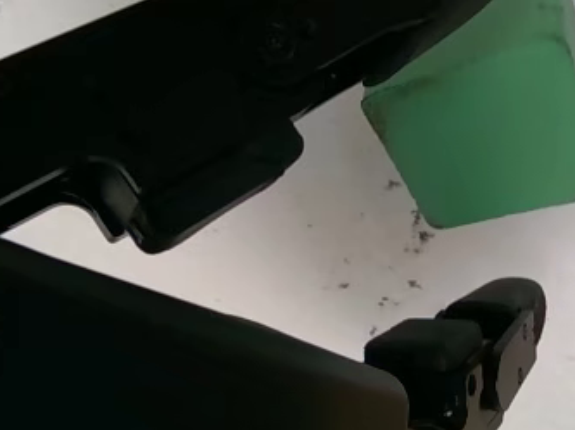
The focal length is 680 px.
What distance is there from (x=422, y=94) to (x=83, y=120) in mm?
88

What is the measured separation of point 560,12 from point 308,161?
118 millimetres

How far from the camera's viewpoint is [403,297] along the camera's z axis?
285 millimetres

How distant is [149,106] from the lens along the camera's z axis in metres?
0.09

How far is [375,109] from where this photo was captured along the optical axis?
0.15m

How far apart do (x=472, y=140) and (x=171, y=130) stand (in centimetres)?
9.1

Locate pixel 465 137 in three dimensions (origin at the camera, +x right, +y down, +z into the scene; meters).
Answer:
(0.041, -0.018, 0.155)

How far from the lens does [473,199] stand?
16.9 centimetres

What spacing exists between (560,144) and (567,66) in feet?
0.07

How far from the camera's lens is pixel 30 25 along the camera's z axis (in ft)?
0.75

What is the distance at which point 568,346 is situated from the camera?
0.28 m

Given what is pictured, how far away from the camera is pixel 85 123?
81mm

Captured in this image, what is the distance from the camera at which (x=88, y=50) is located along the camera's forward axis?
0.08m

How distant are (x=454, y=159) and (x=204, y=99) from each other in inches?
3.50

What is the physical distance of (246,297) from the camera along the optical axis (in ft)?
1.02

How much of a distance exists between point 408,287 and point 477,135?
0.442 feet

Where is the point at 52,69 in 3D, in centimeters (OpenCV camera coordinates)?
(-2.7, -1.7, 8.1)

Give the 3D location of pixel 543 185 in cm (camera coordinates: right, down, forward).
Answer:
(6.2, -0.7, 16.0)
